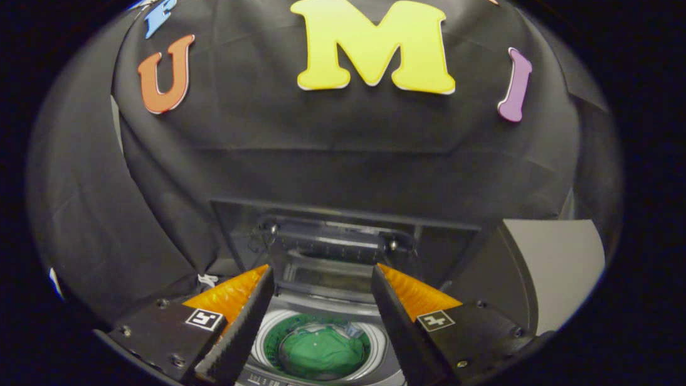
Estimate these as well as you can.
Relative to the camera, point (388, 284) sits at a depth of 4.6 in.
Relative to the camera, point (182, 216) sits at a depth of 27.5 in.
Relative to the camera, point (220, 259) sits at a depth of 36.0 in.
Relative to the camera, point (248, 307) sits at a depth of 3.3 in.
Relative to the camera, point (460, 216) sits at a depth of 24.4 in.
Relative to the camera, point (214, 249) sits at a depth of 34.1 in.
